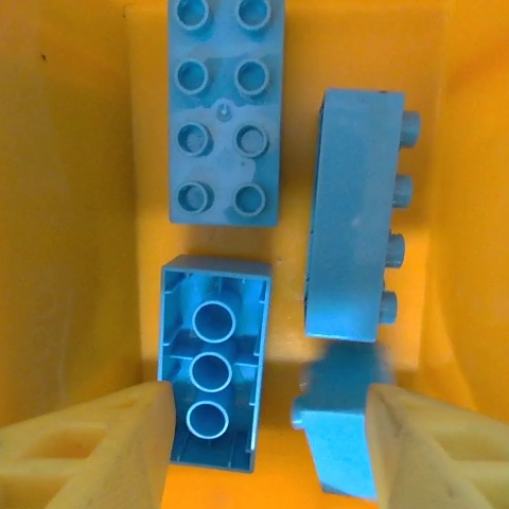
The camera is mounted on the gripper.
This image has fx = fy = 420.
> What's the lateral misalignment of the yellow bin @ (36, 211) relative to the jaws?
2.0 in left
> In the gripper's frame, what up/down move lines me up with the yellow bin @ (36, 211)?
1.6 in up
